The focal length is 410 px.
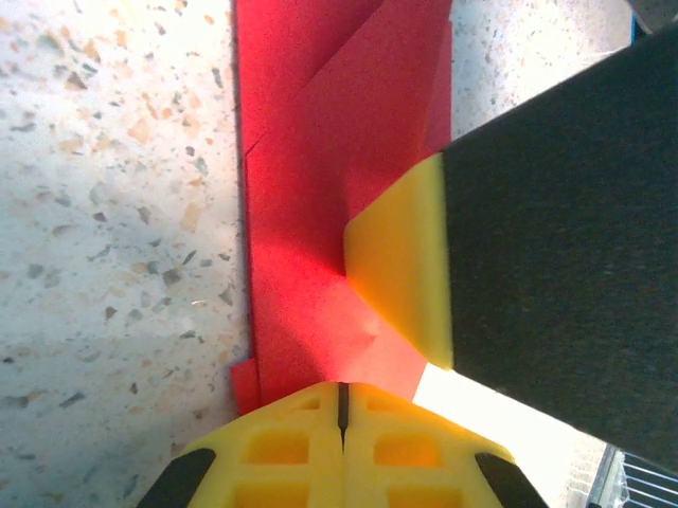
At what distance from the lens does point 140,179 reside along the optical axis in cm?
7.0

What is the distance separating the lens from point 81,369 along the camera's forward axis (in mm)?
65

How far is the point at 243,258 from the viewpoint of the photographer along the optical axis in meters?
0.086

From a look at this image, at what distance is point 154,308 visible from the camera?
0.073 metres

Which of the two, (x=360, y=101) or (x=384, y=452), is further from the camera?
(x=360, y=101)

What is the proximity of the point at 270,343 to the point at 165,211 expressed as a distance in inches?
1.41

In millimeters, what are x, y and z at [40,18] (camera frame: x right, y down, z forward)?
(-42, -33, 58)

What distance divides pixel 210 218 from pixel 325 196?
0.030 m

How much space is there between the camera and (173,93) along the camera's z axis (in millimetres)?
73

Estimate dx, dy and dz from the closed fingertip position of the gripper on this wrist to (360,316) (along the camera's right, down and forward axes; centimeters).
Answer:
(0.5, -1.7, 1.9)

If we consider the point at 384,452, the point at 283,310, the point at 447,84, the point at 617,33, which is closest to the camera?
the point at 384,452

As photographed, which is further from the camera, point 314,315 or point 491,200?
point 314,315

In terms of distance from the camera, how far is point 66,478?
2.52 inches

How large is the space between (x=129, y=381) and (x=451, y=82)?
13.9cm

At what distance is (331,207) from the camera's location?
0.101 m

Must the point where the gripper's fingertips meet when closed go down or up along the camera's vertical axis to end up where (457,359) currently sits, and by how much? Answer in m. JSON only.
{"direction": "up", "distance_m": 0.017}

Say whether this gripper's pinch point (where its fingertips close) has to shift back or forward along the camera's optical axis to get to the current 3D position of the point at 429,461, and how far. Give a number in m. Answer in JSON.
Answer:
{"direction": "back", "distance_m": 0.023}

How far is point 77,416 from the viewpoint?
6.5 centimetres

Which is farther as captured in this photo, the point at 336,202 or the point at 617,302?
the point at 336,202

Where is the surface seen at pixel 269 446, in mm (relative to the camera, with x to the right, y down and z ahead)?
(-12, 33, 70)

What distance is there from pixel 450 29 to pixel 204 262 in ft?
0.405

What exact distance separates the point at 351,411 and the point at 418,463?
0.015 m

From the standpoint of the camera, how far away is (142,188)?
0.070m

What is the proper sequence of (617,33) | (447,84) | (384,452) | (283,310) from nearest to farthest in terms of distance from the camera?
(384,452)
(283,310)
(447,84)
(617,33)

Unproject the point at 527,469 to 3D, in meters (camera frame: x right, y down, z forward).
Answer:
(0.115, 0.132, 0.249)

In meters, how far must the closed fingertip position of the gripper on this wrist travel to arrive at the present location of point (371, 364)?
0.026
